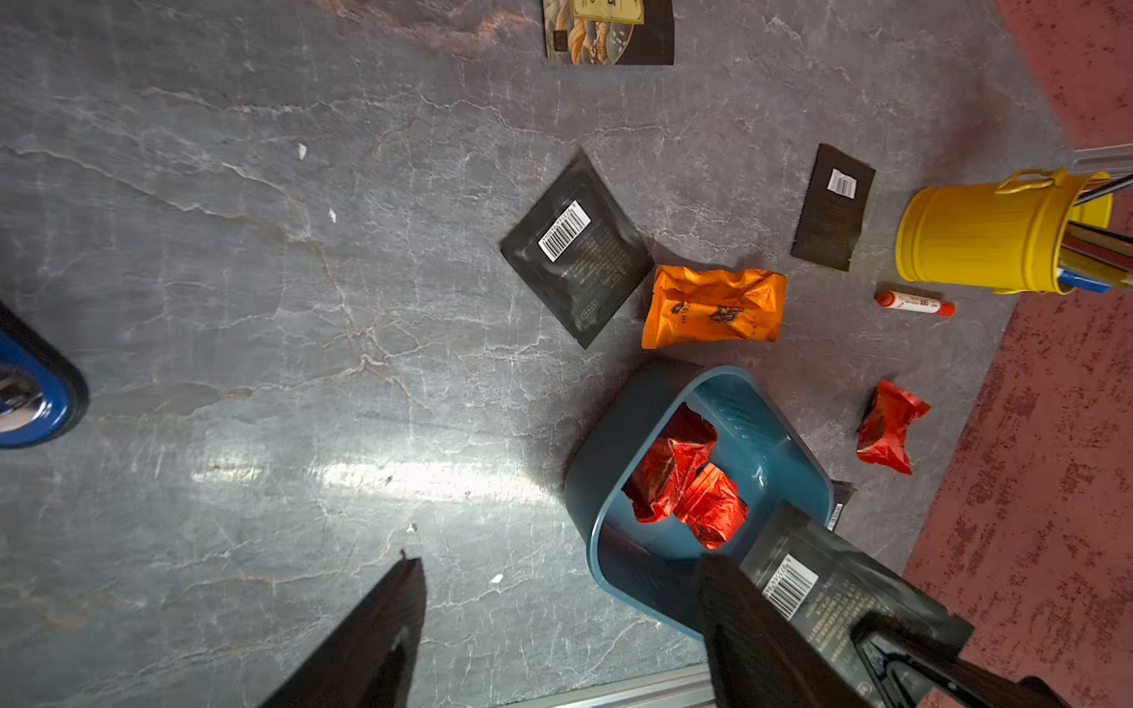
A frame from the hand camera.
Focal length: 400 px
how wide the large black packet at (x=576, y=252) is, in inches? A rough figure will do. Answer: 3 in.
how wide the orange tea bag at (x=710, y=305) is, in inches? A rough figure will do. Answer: 2 in.
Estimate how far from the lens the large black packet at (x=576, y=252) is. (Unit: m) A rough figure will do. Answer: 0.26 m.
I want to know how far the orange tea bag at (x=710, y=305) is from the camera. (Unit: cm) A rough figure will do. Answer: 29 cm.
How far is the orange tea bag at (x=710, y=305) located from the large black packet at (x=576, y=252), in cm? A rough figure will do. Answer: 10 cm.
